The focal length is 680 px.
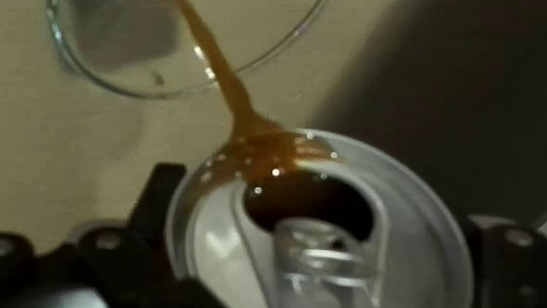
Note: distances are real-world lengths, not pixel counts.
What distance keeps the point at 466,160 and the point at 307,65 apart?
242 millimetres

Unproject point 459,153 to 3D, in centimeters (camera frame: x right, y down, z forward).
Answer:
(16.3, -0.1, 64.6)

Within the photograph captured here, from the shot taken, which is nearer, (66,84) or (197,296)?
(197,296)

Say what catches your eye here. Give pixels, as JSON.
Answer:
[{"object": "clear glass cup", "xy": [149, 88]}]

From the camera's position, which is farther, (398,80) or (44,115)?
(398,80)

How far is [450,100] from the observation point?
1.916 feet

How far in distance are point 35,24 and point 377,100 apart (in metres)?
0.29

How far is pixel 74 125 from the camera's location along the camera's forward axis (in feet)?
1.31

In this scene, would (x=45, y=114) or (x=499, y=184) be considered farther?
(x=499, y=184)

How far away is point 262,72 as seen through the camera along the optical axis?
44.3 centimetres

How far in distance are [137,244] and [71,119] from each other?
0.29 meters

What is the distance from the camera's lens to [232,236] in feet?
0.49

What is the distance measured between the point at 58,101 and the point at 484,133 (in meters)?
0.39

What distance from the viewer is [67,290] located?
0.11m

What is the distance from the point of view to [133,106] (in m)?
0.41

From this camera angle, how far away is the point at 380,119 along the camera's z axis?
558 mm

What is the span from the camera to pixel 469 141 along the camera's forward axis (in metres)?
0.64

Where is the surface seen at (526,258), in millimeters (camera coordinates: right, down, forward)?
(40, 17, 119)
